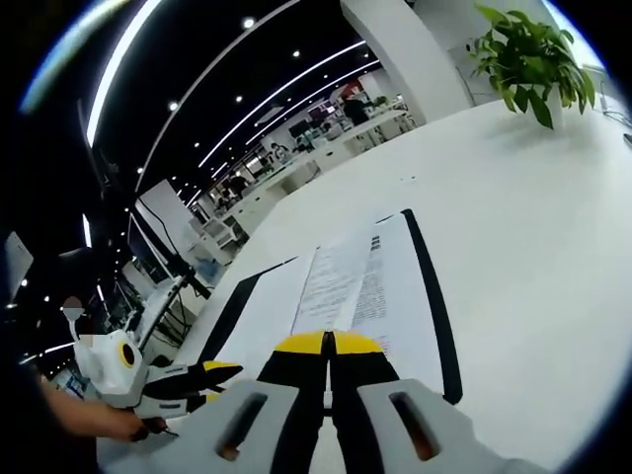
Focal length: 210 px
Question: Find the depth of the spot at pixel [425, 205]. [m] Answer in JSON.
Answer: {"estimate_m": 0.34}

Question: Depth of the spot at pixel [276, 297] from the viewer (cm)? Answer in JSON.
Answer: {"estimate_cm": 38}

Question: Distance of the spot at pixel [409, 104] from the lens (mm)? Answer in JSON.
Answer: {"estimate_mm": 2219}

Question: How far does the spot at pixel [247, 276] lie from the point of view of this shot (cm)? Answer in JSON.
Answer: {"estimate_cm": 57}

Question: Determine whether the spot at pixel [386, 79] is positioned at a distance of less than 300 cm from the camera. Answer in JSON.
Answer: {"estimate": false}

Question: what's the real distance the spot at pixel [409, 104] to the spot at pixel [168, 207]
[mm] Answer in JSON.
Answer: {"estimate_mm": 5174}

